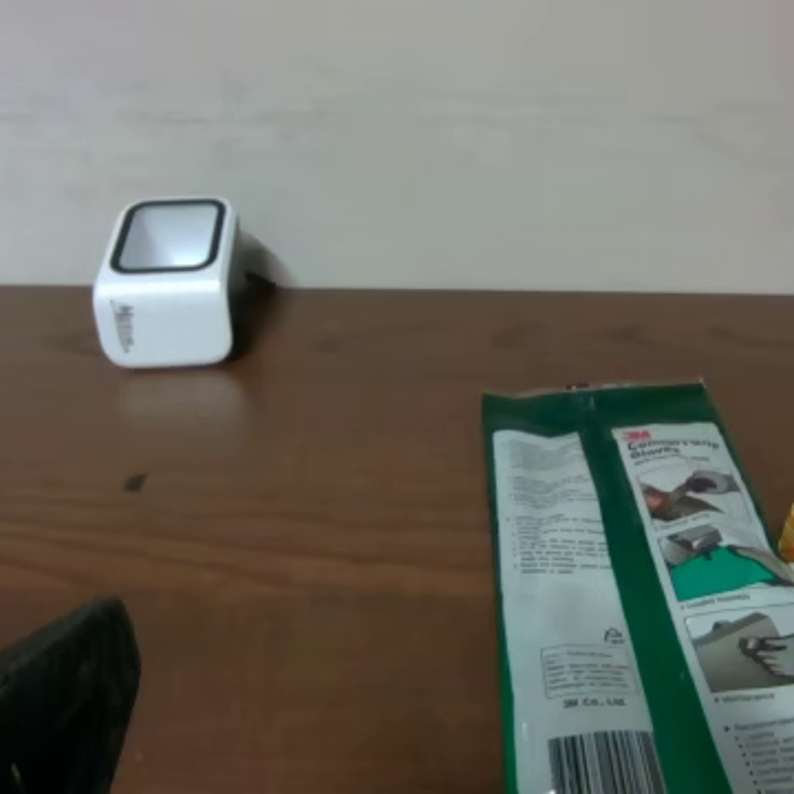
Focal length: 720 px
Lining the jaws up with the barcode @ (603, 762) requires a translation of 1.6 inches right and 5.5 inches down.
With respect to the fingers, the packet @ (680, 693) is located on the right.
To be aimed dead at the packet @ (680, 693), I should move in my camera view down.
In the gripper's forward direction, the gap from the tips to the barcode @ (603, 762) measures 3.7 inches.
